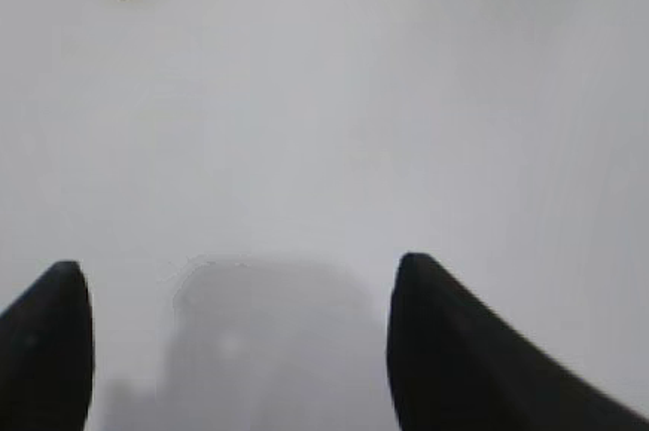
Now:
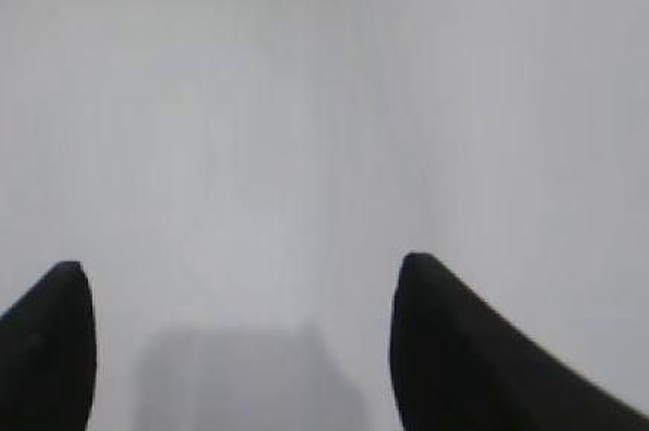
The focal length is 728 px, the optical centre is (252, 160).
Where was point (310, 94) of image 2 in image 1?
[498, 96]
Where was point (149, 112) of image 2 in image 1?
[326, 58]
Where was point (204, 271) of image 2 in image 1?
[331, 239]
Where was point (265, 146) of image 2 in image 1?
[433, 134]
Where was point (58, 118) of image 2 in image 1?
[236, 33]
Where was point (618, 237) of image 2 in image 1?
out of view
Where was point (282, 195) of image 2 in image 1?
[434, 191]
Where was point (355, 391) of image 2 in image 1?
hidden
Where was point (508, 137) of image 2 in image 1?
out of view
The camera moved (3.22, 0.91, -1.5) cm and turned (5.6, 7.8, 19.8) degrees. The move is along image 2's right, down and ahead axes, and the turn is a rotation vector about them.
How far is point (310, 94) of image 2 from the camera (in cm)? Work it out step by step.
Match in image 1: (498, 96)
Lens distortion: small
Without the rotation = (498, 96) rotated by (-5.6, -7.8, -19.8) degrees = (370, 107)
Parallax in x = 370 - 310 = 60 px
Pixels from centre = 370 - 252 = 118 px
Depth = (focal length × move right - pixels from centre × move ahead) / parallax = (728 × 3.22 - 118 × (-1.5)) / 60 = (2344.16 - (-177)) / 60 = 2521.16 / 60 = 42.0 cm
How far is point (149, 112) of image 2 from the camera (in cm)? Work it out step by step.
Match in image 1: (326, 58)
Lens distortion: small
Without the rotation = (326, 58) rotated by (-5.6, -7.8, -19.8) degrees = (202, 127)
Parallax in x = 202 - 149 = 53 px
Pixels from centre = 202 - 252 = -50 px
Depth = (focal length × move right - pixels from centre × move ahead) / parallax = (728 × 3.22 - (-50) × (-1.5)) / 53 = (2344.16 - 75) / 53 = 2269.16 / 53 = 42.8 cm
